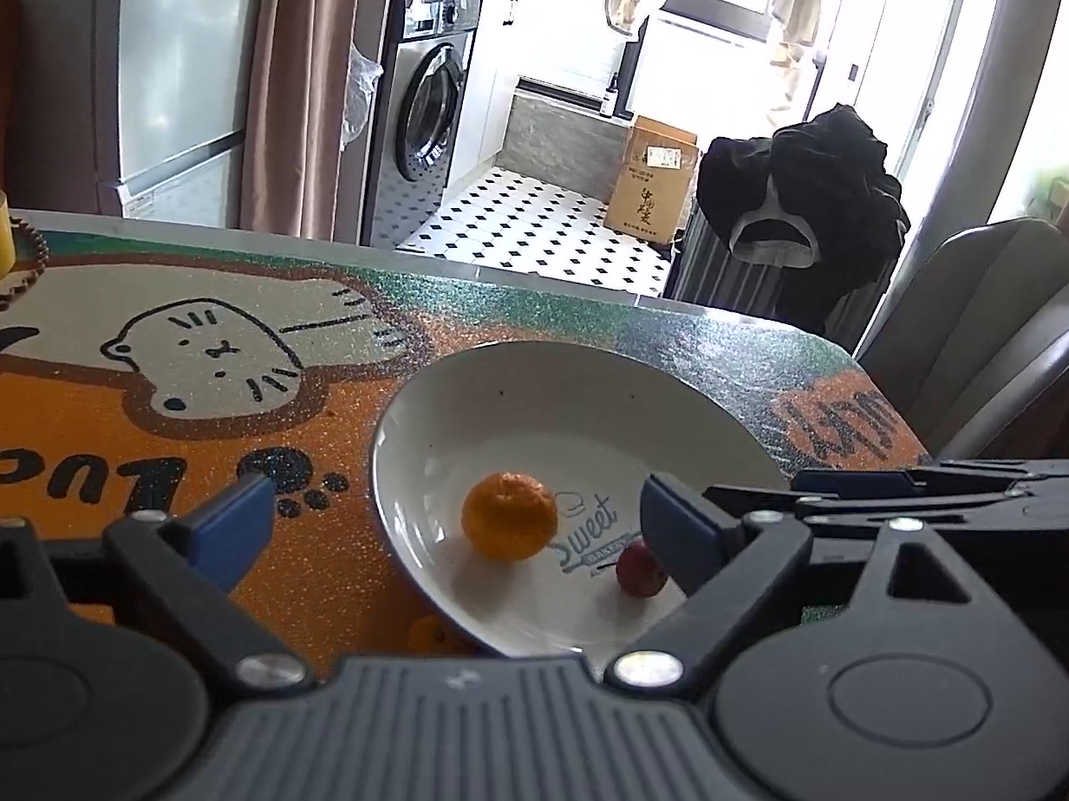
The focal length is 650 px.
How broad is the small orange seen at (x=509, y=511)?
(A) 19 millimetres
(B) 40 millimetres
(B) 40 millimetres
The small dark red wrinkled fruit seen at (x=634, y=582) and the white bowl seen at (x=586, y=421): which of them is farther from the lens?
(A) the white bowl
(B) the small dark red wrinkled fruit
(A) the white bowl
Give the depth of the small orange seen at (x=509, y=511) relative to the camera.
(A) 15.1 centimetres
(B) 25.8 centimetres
(B) 25.8 centimetres
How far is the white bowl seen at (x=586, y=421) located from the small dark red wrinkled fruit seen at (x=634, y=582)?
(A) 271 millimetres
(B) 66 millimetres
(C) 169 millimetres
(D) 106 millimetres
(D) 106 millimetres
